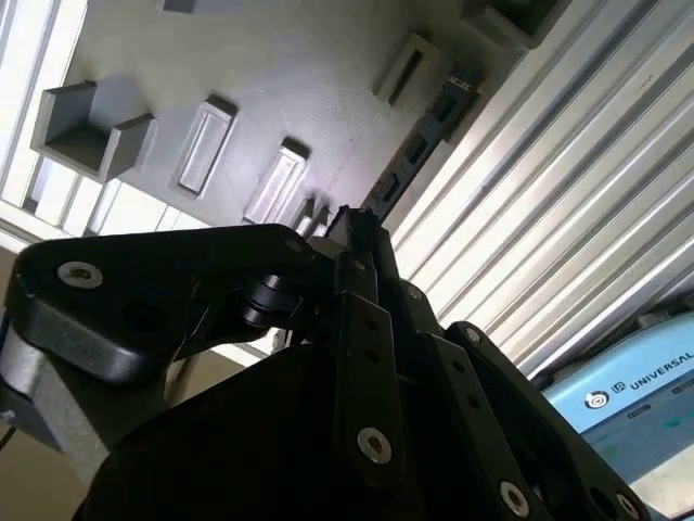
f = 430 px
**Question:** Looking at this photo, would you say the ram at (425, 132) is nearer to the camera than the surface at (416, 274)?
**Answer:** Yes.

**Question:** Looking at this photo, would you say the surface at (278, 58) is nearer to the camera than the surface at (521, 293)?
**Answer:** Yes.

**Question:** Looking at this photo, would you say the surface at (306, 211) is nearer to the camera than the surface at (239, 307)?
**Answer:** No.

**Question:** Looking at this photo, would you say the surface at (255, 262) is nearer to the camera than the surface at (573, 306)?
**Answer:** Yes.

